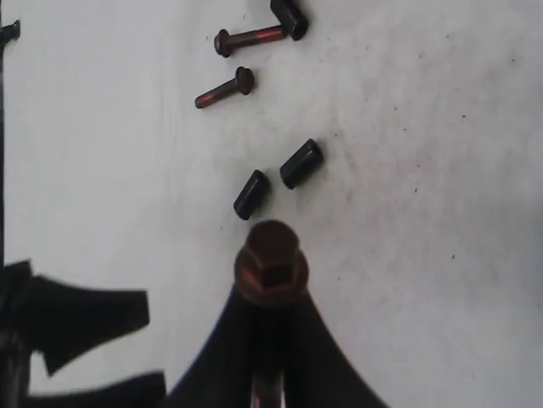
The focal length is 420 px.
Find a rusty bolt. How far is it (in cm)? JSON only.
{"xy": [272, 271], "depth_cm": 9.1}
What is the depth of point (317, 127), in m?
0.299
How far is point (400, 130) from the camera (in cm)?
26.4
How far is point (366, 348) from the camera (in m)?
0.286
